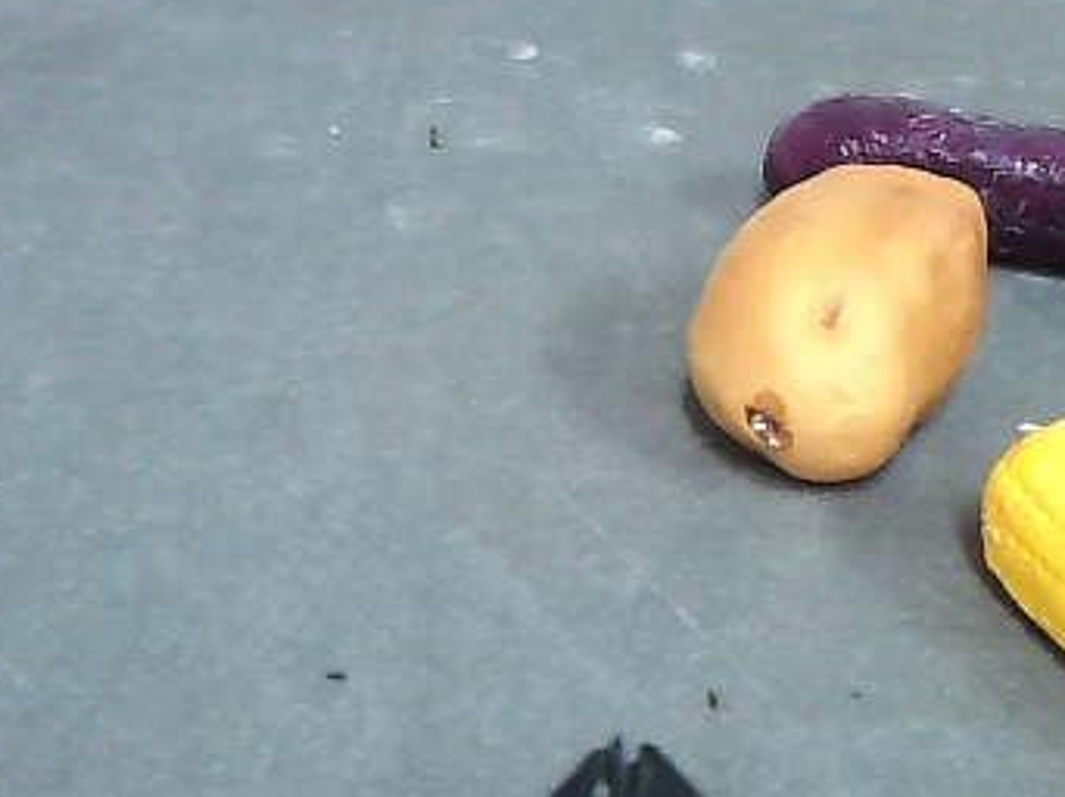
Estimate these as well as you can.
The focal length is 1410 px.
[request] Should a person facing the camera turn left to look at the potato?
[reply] yes
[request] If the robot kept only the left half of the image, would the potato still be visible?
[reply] no
